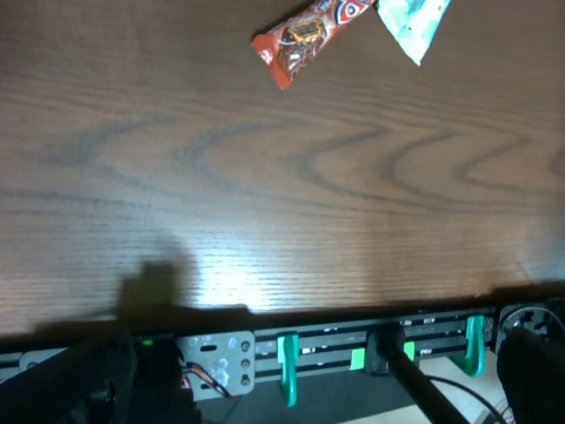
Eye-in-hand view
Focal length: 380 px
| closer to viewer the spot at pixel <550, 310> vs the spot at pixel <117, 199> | spot at pixel <117, 199> |
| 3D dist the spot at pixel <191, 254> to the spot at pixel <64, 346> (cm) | 13.5 |
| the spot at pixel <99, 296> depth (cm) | 37.4 |
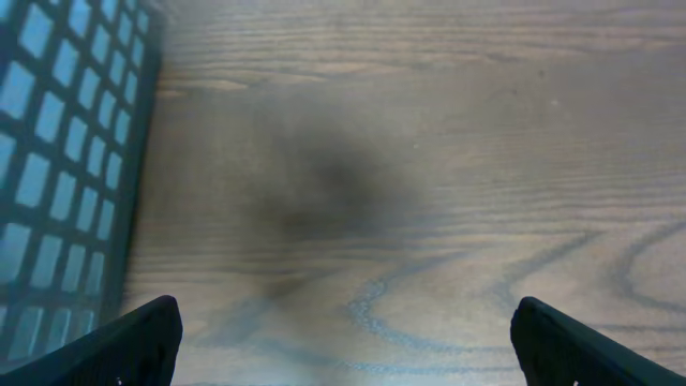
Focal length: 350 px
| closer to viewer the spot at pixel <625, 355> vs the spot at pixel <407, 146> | spot at pixel <625, 355> |
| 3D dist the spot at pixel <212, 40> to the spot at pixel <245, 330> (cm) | 28.2 |
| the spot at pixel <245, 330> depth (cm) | 25.7 |
